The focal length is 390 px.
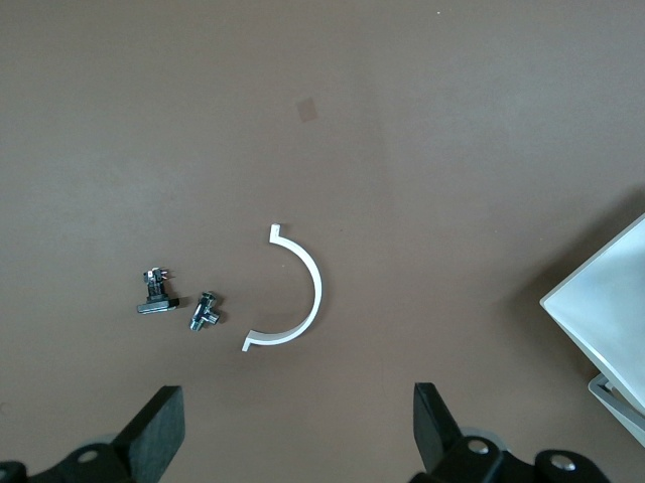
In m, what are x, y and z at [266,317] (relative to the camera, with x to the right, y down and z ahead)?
(-0.089, 0.108, 0.586)

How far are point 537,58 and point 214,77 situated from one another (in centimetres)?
43.8

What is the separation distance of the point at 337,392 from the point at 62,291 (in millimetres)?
454

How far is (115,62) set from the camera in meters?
0.552

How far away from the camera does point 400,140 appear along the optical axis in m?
0.539

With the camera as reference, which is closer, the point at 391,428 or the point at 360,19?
the point at 360,19

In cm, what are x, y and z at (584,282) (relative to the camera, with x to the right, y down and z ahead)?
(35.3, 5.0, 52.8)

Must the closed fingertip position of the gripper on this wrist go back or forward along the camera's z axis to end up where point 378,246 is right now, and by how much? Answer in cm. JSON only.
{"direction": "forward", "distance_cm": 39.6}

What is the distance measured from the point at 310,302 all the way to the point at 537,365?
1.133 feet

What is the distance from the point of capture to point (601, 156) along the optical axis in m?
0.523

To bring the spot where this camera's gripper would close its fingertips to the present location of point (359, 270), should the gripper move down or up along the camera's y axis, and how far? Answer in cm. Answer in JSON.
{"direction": "up", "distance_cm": 2.7}

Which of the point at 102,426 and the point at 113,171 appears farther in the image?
the point at 102,426

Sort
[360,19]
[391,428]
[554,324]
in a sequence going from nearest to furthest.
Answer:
[360,19] < [554,324] < [391,428]

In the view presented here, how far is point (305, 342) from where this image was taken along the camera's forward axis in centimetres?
58.7

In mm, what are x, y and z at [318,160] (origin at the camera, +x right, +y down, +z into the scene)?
(-9, -120, 550)

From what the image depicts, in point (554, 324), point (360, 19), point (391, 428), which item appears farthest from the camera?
point (391, 428)

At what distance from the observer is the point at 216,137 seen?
0.556 metres

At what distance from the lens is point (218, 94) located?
54.7 centimetres

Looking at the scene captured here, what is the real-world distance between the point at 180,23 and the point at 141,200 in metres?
0.256

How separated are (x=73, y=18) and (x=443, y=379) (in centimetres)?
74.7

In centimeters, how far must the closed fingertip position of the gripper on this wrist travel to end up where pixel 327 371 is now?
44.6

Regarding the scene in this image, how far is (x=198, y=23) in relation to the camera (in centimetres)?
53.6

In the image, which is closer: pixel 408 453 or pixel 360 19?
pixel 360 19

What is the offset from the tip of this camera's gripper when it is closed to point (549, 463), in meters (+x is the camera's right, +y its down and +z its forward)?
(0.066, -0.009, -0.069)

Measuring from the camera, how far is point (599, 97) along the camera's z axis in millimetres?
513

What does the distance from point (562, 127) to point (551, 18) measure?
0.140m

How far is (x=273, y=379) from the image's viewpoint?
23.58 inches
